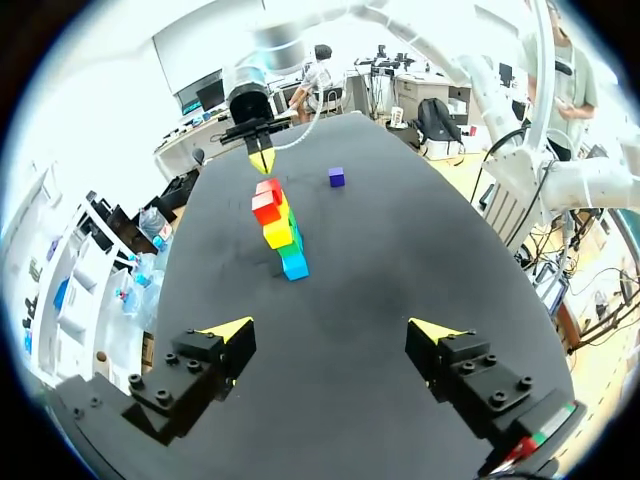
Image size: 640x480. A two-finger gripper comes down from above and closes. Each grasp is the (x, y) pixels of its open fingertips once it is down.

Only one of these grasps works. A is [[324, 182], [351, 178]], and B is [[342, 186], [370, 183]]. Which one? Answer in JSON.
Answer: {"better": "A", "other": "slips"}

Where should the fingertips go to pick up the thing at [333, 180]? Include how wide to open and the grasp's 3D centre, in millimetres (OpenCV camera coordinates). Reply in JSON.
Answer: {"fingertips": [[326, 182], [349, 178]], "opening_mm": 50, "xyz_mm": [18, -140, 446]}

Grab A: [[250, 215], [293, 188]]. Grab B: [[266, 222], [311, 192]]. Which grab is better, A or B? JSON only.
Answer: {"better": "A", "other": "finger_hits_object"}

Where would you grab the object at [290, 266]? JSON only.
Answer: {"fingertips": [[254, 224], [290, 211]]}

